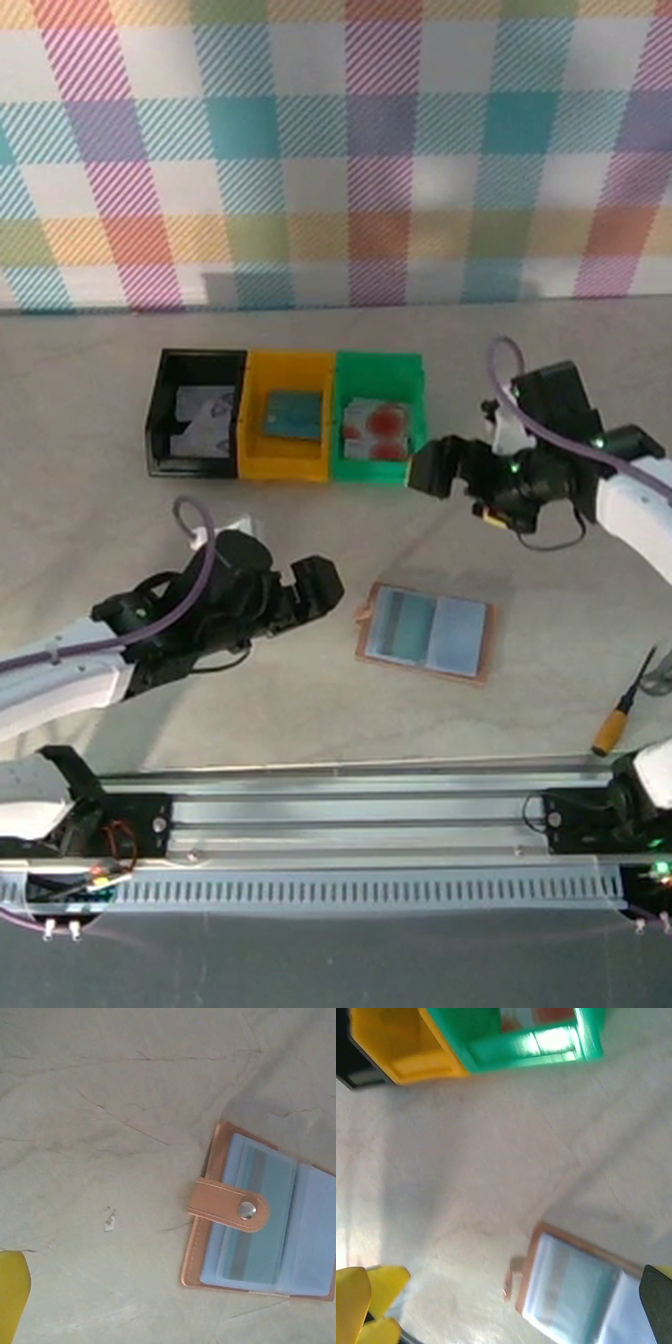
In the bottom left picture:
Would the hand remain short of the card holder at <314, 1233> following a 0.06 meters forward move along its axis? (yes/no)
yes

The teal-blue credit card at <267, 1252> is on the left or the right of the end effector?
In the photo, the teal-blue credit card at <267, 1252> is found to the right of the gripper.

Right or left: which way to slide the gripper toward the card holder at <314, 1233>?
To grasp the card holder at <314, 1233>, the jaws have to slide right.

If the hand keeps moving straight where it points, how far until the fingertips are level with the teal-blue credit card at <267, 1252>?
Depth-wise, along the approach, the teal-blue credit card at <267, 1252> lies in front of the fingers by 0.105 meters.

